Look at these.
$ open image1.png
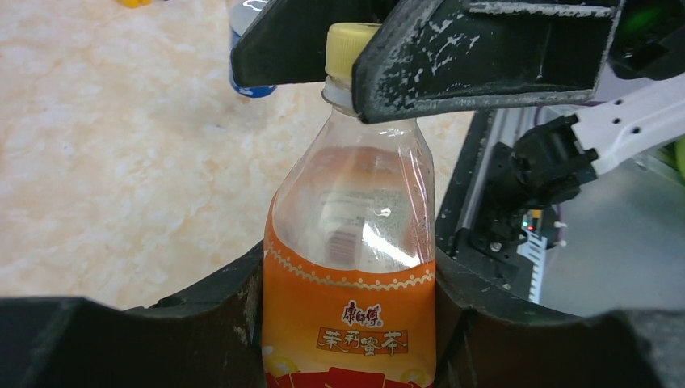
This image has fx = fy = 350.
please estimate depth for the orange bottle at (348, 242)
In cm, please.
9.0 centimetres
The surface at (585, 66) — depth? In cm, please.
10.1 centimetres
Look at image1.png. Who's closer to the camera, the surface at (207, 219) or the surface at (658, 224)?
The surface at (207, 219)
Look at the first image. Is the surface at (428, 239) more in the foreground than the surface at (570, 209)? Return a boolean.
True
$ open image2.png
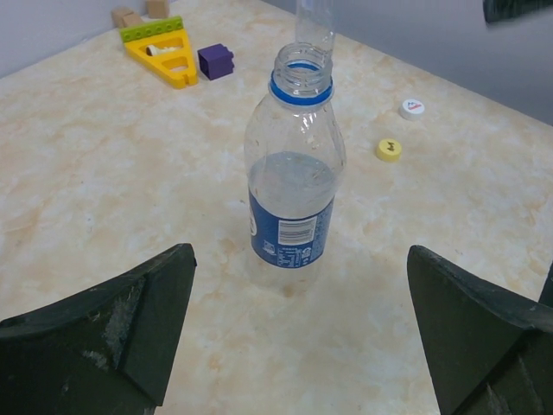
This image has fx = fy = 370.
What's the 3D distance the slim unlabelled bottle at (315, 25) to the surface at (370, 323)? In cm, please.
36.7 centimetres
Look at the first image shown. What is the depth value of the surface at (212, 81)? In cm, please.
46.2 centimetres
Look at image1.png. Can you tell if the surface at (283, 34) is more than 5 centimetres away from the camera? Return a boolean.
True
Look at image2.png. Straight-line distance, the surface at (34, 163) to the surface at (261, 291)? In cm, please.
30.7 centimetres
